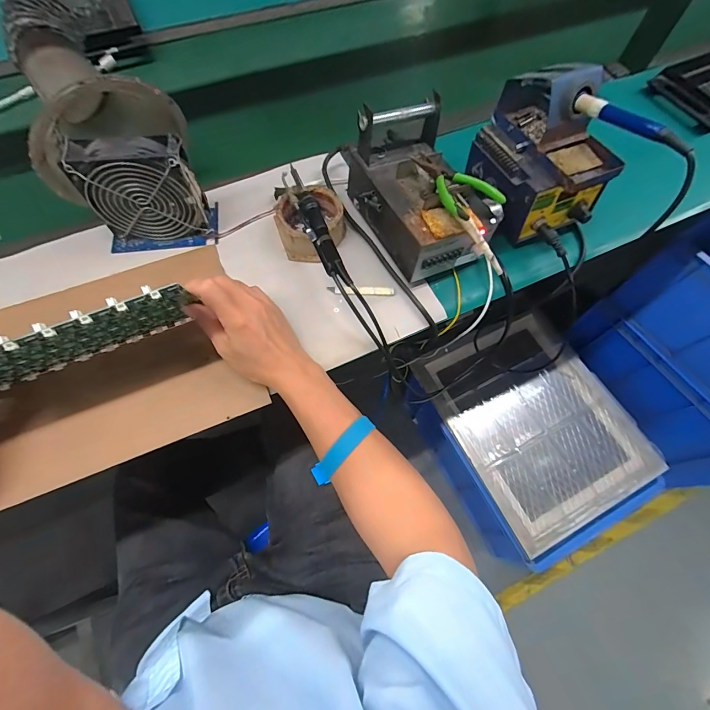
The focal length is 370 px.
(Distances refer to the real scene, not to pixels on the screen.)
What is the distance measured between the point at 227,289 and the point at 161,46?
0.590 m

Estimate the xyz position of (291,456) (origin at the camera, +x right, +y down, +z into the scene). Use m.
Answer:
(-0.099, 0.159, 0.575)

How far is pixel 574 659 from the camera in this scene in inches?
39.98

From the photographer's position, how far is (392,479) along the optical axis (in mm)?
355

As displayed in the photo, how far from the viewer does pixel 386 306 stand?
1.499ft

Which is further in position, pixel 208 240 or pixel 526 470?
pixel 526 470

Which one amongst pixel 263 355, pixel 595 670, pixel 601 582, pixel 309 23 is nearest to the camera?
pixel 263 355

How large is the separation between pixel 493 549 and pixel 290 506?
690mm

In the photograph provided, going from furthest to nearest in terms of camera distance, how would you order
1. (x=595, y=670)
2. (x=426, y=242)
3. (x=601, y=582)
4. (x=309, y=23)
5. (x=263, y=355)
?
1. (x=601, y=582)
2. (x=595, y=670)
3. (x=309, y=23)
4. (x=426, y=242)
5. (x=263, y=355)

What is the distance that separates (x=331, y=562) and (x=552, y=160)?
56.6 centimetres

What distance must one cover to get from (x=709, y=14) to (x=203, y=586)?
1591mm

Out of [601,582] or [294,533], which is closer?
[294,533]

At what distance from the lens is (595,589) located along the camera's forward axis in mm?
1146

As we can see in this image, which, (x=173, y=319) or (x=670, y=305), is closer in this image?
(x=173, y=319)

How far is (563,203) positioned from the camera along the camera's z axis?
46.1 centimetres

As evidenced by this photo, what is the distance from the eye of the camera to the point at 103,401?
0.400 m

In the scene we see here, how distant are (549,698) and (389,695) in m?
1.134

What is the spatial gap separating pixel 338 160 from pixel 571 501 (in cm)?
85.9

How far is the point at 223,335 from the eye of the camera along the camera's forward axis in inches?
14.87

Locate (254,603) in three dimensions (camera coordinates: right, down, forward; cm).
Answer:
(-10.3, 25.6, 37.7)

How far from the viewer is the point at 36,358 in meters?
0.348

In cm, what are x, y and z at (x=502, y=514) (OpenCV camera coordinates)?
(32.8, 35.4, 81.5)

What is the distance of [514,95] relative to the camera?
46.0 centimetres
